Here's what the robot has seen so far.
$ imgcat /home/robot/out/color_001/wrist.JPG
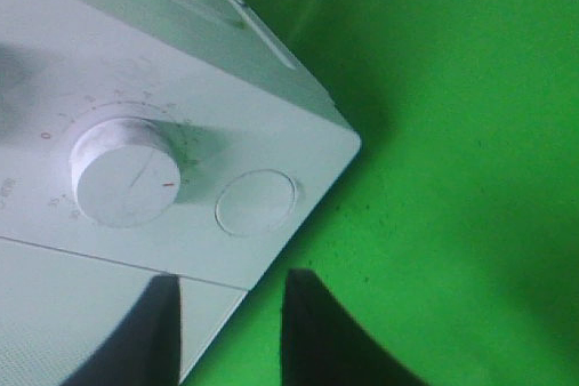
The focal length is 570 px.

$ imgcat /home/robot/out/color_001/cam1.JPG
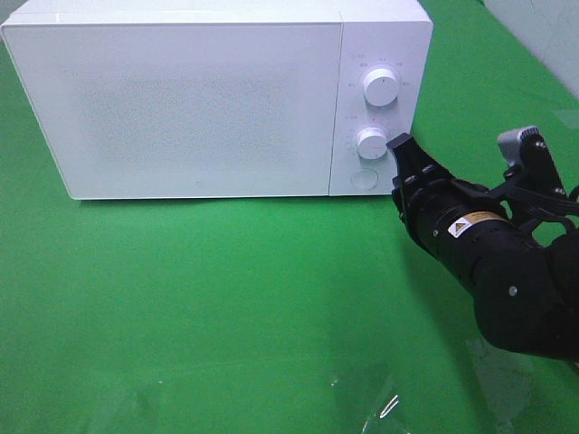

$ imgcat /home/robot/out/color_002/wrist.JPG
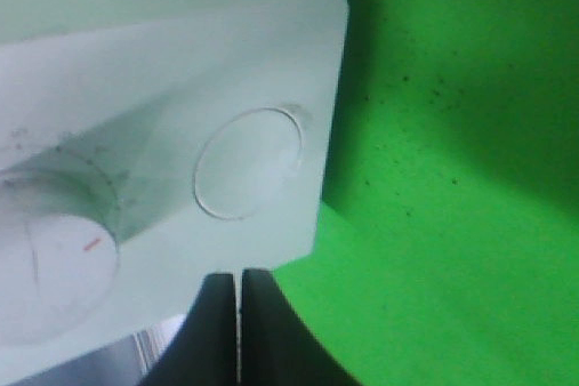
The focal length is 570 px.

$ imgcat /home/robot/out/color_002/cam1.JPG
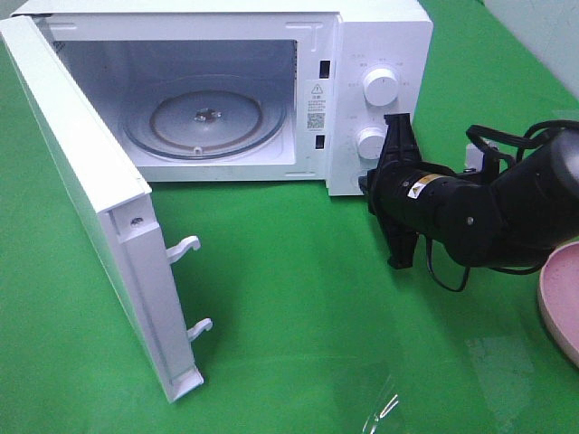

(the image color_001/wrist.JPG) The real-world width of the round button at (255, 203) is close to 3.4 centimeters.
